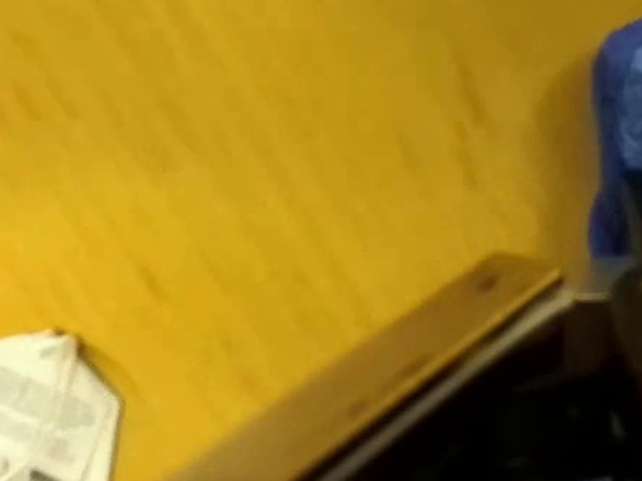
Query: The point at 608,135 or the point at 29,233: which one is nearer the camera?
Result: Of the two, the point at 608,135 and the point at 29,233, the one nearest the camera is the point at 608,135.
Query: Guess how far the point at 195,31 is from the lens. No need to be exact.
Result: From where the picture was taken, the point at 195,31 is about 20 centimetres away.
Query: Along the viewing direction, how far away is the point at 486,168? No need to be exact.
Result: The depth of the point at 486,168 is 20 centimetres.
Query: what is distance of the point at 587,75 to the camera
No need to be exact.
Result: The estimated depth of the point at 587,75 from the camera is 18 centimetres.
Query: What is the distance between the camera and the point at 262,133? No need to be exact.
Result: Relative to the camera, the point at 262,133 sits at a depth of 21 centimetres.
